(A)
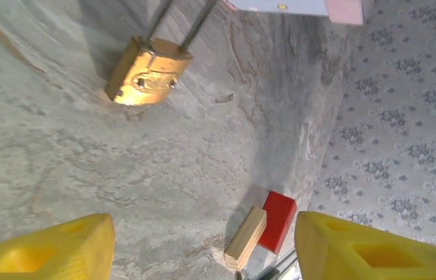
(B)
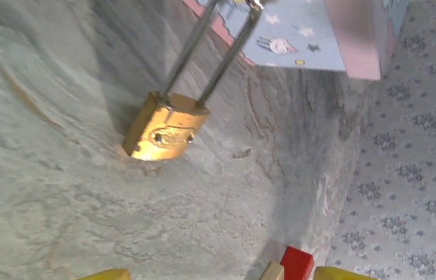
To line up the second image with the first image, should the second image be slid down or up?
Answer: Up.
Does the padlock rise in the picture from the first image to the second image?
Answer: No.
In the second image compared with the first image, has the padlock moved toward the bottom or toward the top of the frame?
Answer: Toward the bottom.
